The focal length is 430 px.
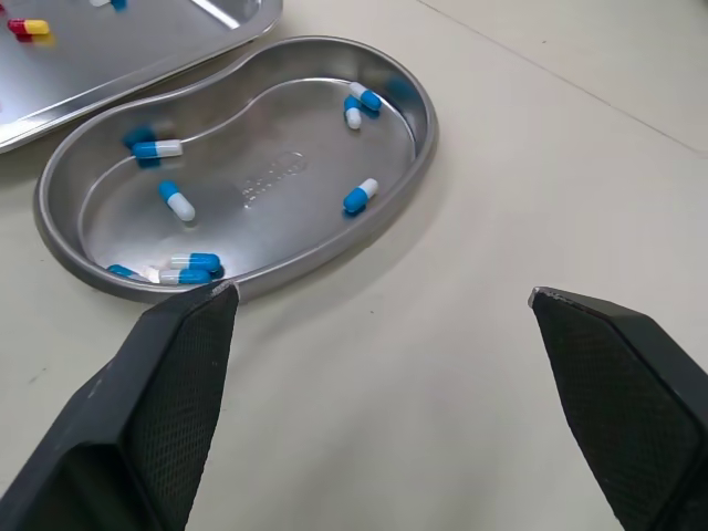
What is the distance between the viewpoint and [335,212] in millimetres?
197

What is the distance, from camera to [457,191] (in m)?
0.210

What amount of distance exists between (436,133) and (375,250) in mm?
63

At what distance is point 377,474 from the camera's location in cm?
13.8

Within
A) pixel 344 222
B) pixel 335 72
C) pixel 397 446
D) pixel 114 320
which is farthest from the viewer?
pixel 335 72

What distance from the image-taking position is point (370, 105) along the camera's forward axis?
229mm

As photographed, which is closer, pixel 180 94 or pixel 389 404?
pixel 389 404

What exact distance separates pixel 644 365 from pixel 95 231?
0.192 m

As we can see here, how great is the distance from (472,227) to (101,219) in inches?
6.42

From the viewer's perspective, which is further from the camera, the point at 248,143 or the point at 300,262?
the point at 248,143

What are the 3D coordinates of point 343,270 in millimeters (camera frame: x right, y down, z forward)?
(-5, 2, 180)

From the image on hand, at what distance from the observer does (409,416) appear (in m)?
0.147

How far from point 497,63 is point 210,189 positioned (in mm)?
196

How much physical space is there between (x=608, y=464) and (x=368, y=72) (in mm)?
216

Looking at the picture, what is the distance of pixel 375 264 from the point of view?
183 mm

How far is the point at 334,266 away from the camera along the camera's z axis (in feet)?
0.596

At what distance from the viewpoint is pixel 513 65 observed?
271 millimetres

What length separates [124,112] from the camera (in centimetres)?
18.8

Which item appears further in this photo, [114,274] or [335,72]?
[335,72]

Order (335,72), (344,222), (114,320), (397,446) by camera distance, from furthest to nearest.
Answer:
(335,72) → (344,222) → (114,320) → (397,446)

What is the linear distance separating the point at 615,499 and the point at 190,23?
1.014ft

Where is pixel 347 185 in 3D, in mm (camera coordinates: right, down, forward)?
(-3, -39, 206)

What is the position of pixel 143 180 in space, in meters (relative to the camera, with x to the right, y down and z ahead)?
(-0.097, -0.039, 0.197)
